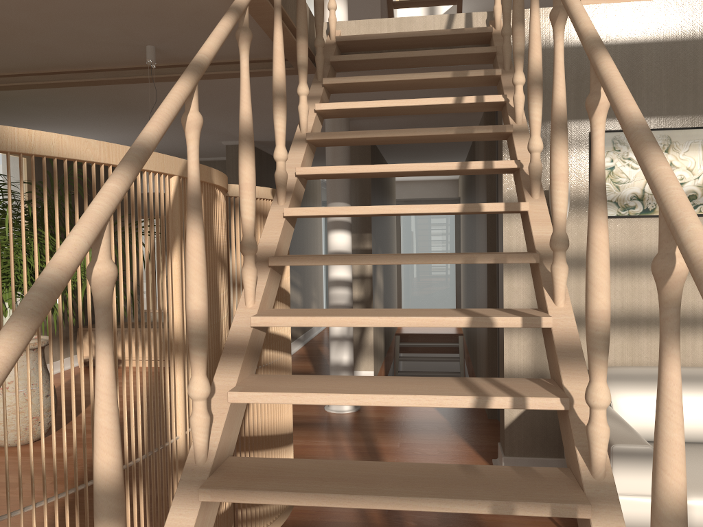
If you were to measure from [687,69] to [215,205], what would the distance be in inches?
111

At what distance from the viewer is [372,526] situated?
298cm

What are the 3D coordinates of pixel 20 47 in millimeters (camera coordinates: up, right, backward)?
(1172, -1794, -3305)

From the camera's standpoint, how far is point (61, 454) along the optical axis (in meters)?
4.07

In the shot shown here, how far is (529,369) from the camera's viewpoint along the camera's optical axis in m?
3.53

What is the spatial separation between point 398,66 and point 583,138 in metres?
1.12

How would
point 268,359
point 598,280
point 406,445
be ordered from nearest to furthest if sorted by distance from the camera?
1. point 598,280
2. point 268,359
3. point 406,445

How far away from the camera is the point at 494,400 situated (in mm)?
1494

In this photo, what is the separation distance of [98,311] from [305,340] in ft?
24.5

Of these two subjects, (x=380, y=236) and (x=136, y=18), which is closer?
(x=136, y=18)

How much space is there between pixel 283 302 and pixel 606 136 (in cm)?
204

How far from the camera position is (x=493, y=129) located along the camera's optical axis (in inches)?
97.9

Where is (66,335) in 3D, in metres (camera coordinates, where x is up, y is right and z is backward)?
(-0.81, -3.23, -6.90)

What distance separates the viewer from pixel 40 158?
6.49m

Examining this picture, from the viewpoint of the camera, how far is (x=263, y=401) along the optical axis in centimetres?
158

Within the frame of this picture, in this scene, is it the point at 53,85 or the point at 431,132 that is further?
the point at 53,85

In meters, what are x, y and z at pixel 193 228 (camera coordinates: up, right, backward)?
(0.08, -0.38, -1.45)

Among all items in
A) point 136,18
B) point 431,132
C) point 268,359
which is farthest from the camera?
point 136,18

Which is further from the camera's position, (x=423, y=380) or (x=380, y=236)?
(x=380, y=236)

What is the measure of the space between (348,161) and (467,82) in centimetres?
204

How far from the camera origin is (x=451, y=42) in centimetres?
344

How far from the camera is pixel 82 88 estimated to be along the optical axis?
3879 millimetres

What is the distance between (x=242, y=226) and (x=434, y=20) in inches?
88.7
